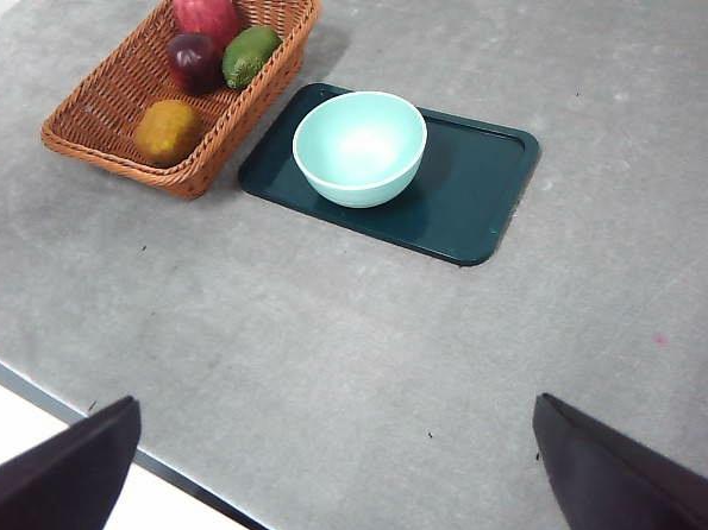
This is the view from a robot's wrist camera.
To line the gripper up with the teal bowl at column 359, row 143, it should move 2 centimeters right and 1 centimeter up.
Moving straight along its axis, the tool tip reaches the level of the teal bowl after 44 centimeters.
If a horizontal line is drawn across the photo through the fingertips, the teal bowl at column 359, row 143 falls above it.
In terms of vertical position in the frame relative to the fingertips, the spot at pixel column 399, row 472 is further down.
